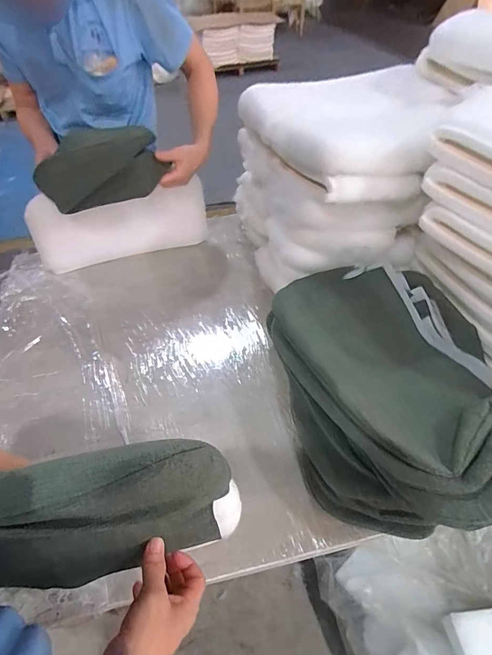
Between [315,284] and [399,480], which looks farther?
[315,284]

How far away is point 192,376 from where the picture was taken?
853 mm

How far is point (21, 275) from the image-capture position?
105.4cm

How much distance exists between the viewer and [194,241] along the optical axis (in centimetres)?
119.7

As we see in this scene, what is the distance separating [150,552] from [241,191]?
38.39 inches

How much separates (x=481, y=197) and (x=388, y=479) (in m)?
0.449

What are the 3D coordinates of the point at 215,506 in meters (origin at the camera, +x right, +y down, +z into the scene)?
(-0.039, 0.205, 0.427)

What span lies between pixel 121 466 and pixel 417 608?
3.581 ft

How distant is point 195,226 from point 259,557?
886mm

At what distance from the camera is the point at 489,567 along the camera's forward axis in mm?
1081

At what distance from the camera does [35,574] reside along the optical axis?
0.434 metres

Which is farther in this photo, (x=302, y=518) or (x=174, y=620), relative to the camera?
(x=302, y=518)

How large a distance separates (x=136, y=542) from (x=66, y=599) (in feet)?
0.725

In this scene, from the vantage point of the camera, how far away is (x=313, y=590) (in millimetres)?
1168

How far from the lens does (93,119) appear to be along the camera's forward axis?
99.9 centimetres

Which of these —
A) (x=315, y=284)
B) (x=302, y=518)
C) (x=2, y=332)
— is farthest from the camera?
(x=2, y=332)

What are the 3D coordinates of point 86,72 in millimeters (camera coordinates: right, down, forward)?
(-374, -572, 901)

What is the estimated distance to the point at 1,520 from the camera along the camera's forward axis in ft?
1.021

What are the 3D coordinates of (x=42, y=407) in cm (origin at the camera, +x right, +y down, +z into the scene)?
(-42.6, 16.9, 75.1)

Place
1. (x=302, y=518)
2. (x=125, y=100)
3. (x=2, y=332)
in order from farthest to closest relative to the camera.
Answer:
(x=125, y=100)
(x=2, y=332)
(x=302, y=518)

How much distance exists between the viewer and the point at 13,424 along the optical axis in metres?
0.718

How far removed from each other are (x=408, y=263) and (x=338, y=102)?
38.6 cm

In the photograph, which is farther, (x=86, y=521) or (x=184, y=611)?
(x=184, y=611)
